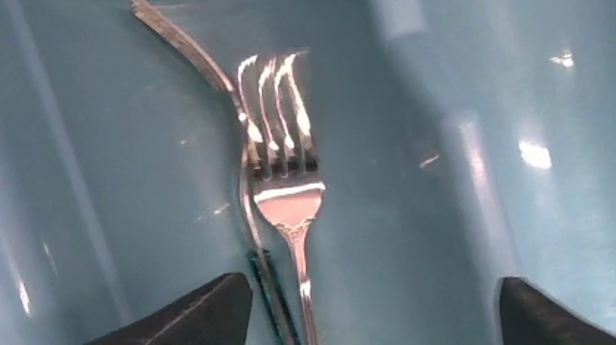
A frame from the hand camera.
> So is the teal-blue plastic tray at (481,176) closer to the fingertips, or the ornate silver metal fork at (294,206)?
the teal-blue plastic tray
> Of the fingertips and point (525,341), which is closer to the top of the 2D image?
the fingertips
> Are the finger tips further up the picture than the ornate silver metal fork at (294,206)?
no
